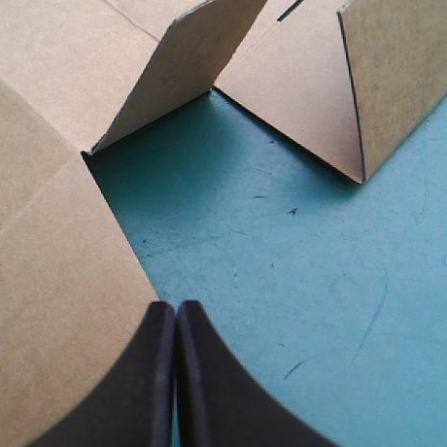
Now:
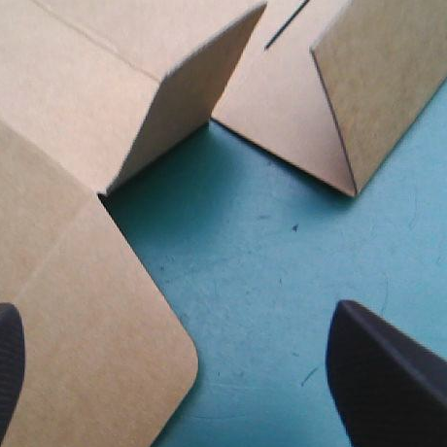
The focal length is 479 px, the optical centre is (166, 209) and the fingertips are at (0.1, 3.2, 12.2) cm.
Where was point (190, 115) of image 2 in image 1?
[192, 78]
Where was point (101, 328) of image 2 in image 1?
[70, 298]
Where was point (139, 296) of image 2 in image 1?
[116, 268]
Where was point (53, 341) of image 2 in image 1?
[15, 307]
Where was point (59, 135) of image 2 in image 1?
[45, 86]
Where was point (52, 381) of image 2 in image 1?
[9, 350]
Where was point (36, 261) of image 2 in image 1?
[4, 219]
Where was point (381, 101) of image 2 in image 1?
[403, 83]
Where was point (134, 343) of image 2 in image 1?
[106, 318]
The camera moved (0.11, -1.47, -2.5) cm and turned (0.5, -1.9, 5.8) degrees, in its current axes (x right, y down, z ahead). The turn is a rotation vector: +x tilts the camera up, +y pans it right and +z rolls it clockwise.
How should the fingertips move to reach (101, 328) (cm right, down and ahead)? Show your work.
In image 1: (70, 298)
Lens distortion: small
With the camera's turn undone = (70, 298) rotated by (-0.5, 1.9, -5.8) degrees = (96, 310)
Parallax in y = 310 − 328 = -18 px
Pixels from centre = 310 − 209 = 101 px
Depth = (focal length × move down − pixels from centre × move ahead) / parallax = (479 × (-1.47) − 101 × (-2.5)) / (-18) = (-704.13 − (-252.5)) / (-18) = -451.63 / (-18) = 25.1 cm
Right of the camera = (x − centre x) × depth / focal length = (101 − 166) × 25.1 / 479 = -3.4 cm
Down from the camera = (y − centre y) × depth / focal length = (328 − 209) × 25.1 / 479 = 6.2 cm
From the fingertips = (right, down, depth) − fingertips = (-3.4, 6.2, 25.1) − (0.1, 3.2, 12.2) = (-3.5, 3.0, 12.9) cm
Between the fingers? no
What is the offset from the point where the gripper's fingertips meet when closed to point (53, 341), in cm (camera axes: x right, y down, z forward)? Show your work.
In image 1: (15, 307)
Lens distortion: small
With the camera's turn undone = (15, 307) rotated by (-0.5, 1.9, -5.8) degrees = (43, 324)
Parallax in y = 324 − 341 = -17 px
Pixels from centre = 324 − 209 = 115 px
Depth = (focal length × move down − pixels from centre × move ahead) / parallax = (479 × (-1.47) − 115 × (-2.5)) / (-17) = (-704.13 − (-287.5)) / (-17) = -416.63 / (-17) = 24.5 cm
Right of the camera = (x − centre x) × depth / focal length = (53 − 166) × 24.5 / 479 = -5.8 cm
Down from the camera = (y − centre y) × depth / focal length = (341 − 209) × 24.5 / 479 = 6.8 cm
From the fingertips = (right, down, depth) − fingertips = (-5.8, 6.8, 24.5) − (0.1, 3.2, 12.2) = (-5.9, 3.6, 12.3) cm
Between the fingers? no
